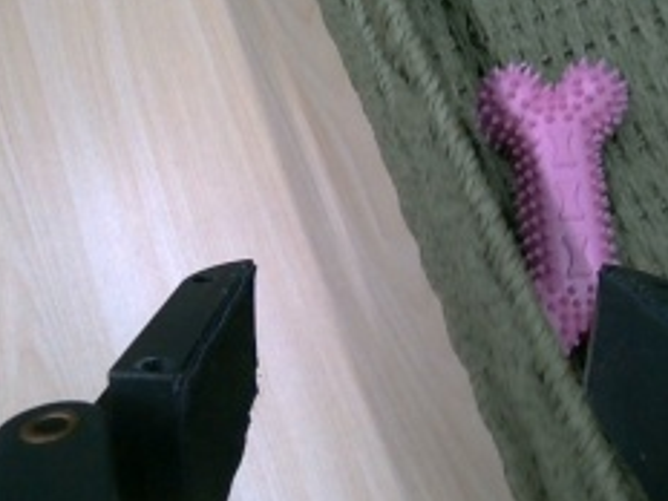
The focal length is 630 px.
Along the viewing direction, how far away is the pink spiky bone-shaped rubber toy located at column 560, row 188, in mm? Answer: 222
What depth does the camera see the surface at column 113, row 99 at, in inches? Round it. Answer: 12
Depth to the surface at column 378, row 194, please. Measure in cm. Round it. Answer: 27
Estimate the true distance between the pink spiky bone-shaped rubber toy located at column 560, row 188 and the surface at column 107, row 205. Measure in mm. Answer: 192
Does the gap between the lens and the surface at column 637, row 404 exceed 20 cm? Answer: no
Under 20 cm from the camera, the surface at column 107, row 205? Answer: no
